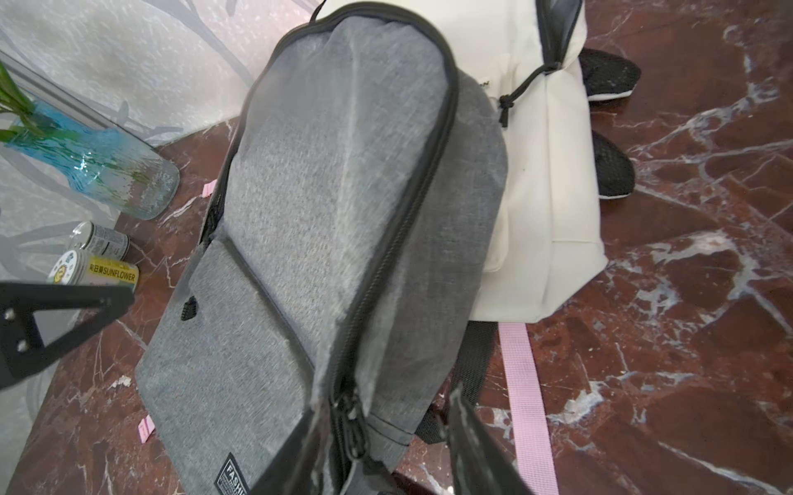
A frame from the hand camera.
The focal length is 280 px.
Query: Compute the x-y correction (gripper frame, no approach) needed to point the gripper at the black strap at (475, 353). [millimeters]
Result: 77 to the right; 101 down
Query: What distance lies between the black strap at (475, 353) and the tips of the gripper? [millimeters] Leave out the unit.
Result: 176
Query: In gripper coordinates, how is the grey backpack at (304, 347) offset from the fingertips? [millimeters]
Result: 57 to the left; 51 down; 77 forward
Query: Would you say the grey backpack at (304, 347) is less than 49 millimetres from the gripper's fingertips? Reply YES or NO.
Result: NO
